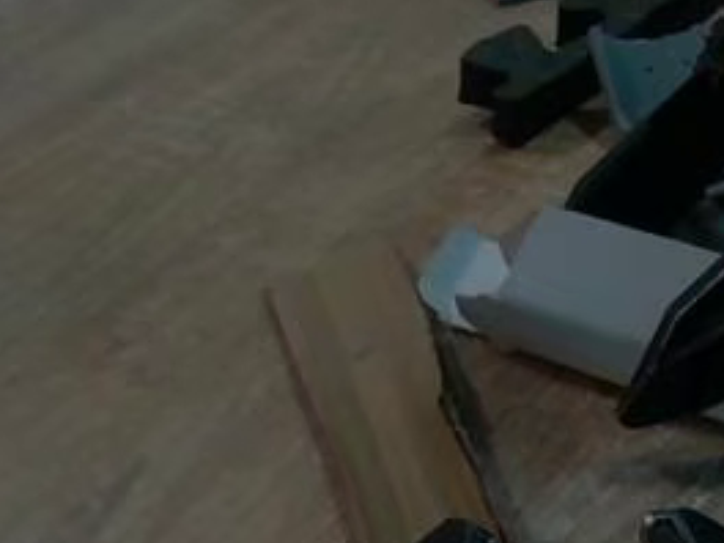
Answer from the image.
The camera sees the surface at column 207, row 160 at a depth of 17 inches.
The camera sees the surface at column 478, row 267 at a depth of 13 inches.
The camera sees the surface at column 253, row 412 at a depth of 12 inches.
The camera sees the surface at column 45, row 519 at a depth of 11 inches.
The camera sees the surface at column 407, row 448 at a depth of 11 inches.
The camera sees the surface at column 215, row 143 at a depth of 17 inches.
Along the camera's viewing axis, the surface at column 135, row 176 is 17 inches out.
